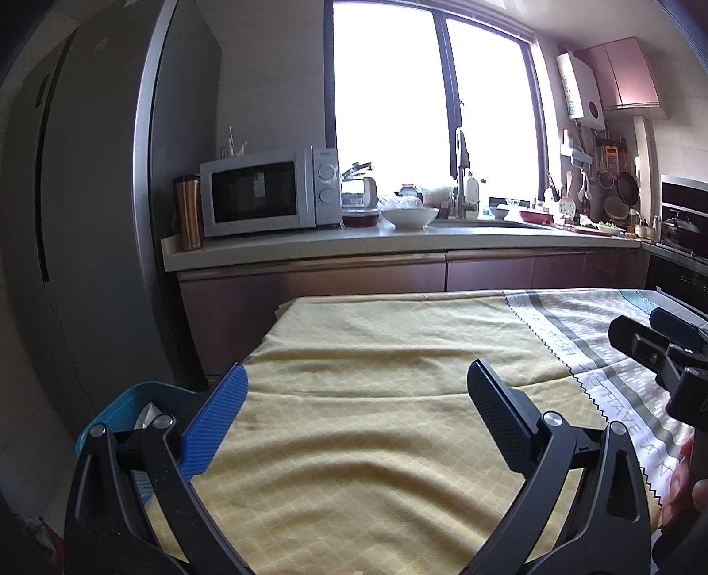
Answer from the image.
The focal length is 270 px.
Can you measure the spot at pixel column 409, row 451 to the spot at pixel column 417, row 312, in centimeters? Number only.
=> 26.0
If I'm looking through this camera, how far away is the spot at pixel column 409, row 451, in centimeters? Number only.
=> 17.4
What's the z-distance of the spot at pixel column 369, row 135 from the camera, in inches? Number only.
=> 46.9
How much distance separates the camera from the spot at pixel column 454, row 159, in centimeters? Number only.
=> 125.4
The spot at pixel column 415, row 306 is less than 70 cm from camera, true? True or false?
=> true
